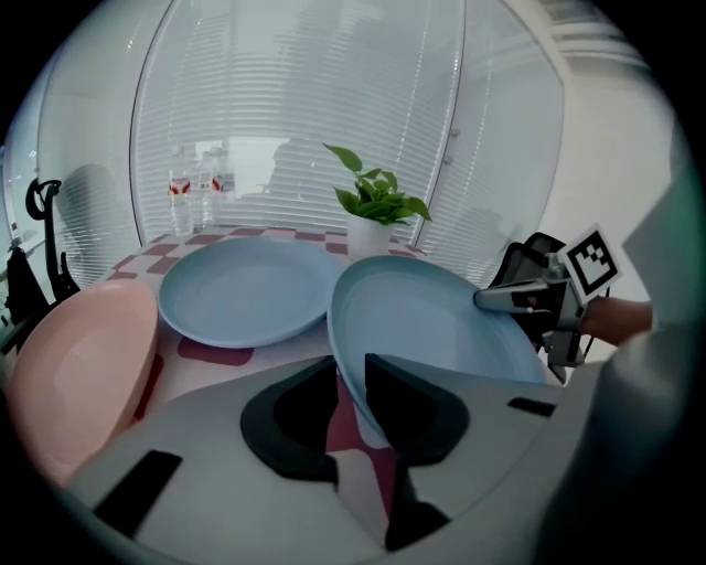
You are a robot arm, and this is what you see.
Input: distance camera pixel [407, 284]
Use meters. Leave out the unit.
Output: 0.190
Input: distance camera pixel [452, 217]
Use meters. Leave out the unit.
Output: 0.625
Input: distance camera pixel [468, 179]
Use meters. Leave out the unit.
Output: 0.540
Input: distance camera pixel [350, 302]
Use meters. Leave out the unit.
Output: 0.146
